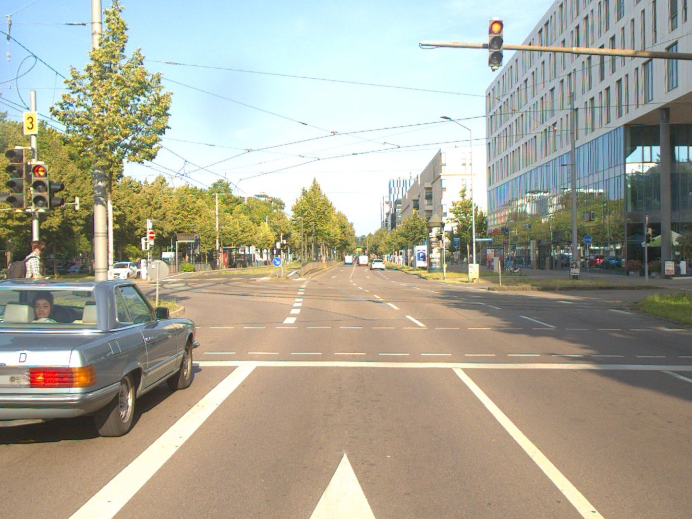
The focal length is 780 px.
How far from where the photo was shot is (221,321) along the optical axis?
60.7 ft

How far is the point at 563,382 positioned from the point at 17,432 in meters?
6.61

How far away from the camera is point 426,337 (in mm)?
15159

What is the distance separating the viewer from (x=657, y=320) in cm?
1865

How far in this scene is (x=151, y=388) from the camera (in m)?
7.46

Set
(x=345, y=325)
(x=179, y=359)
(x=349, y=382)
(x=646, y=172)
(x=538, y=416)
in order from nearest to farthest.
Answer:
(x=538, y=416)
(x=179, y=359)
(x=349, y=382)
(x=345, y=325)
(x=646, y=172)

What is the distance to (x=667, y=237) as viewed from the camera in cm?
5066

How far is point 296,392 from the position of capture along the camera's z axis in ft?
29.8

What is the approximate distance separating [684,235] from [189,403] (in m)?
47.8

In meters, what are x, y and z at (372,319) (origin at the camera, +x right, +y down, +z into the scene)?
(0.67, 1.41, 19.23)

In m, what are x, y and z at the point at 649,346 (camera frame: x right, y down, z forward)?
(5.46, 1.49, 13.84)

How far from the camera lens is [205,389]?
30.5 feet

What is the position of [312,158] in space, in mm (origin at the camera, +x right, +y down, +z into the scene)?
(-1485, -4289, 34661)

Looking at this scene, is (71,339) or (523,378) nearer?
(71,339)

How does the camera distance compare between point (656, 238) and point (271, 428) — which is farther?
point (656, 238)

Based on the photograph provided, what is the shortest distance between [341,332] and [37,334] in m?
10.1

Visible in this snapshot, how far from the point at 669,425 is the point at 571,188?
45838 mm

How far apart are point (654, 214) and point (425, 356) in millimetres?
50003

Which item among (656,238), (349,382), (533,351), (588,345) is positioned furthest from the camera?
(656,238)

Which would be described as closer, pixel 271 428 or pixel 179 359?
pixel 271 428

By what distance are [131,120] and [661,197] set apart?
4193 cm

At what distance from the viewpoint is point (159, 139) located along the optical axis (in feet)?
61.0

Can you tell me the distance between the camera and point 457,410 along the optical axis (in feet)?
25.9
